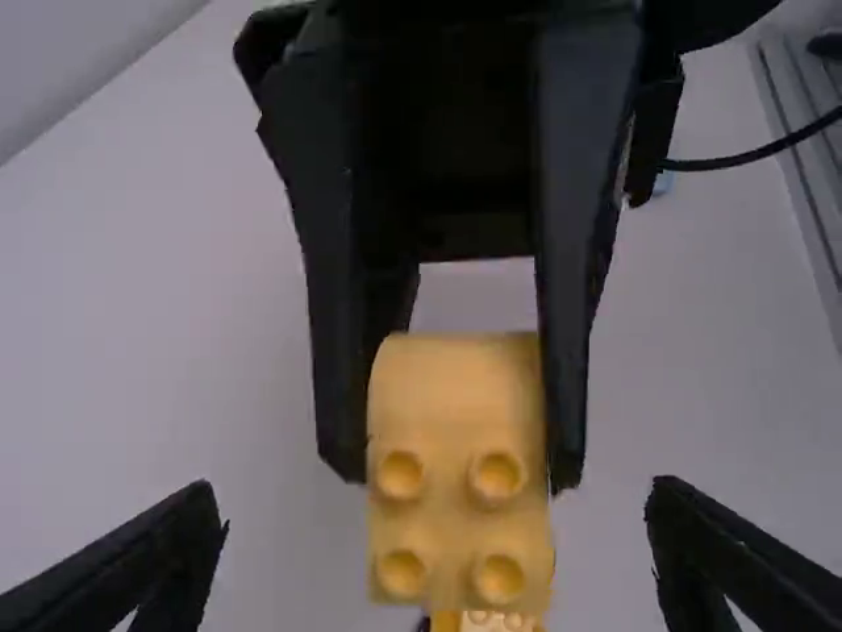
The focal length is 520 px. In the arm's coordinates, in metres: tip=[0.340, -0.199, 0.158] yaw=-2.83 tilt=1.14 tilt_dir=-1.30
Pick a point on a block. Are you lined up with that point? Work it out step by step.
Block: at (461, 461)
Going straight down, the gripper lands at: (434, 507)
Gap right in the image ≈ 0.003 m
Gap up in the image ≈ 0.001 m
Image right, in the arm's axes = (cos(yaw), sin(yaw)) = (cos(-2.83), sin(-2.83)) = (-0.952, -0.307)
Image up, in the arm's axes = (-sin(yaw), cos(yaw)) = (0.307, -0.952)
Move = gap right × image right + gap up × image up = 0.003 × (-0.952, -0.307) + 0.001 × (0.307, -0.952) = (-0.003, -0.002) m
Goal = tip + move = (0.340, -0.199) + (-0.003, -0.002) = (0.337, -0.201) m
Distance to move = √((-0.003)² + (-0.002)²) = 0.004 m
Lined up (within 0.02 m)? 0.004 < 0.02, so yes
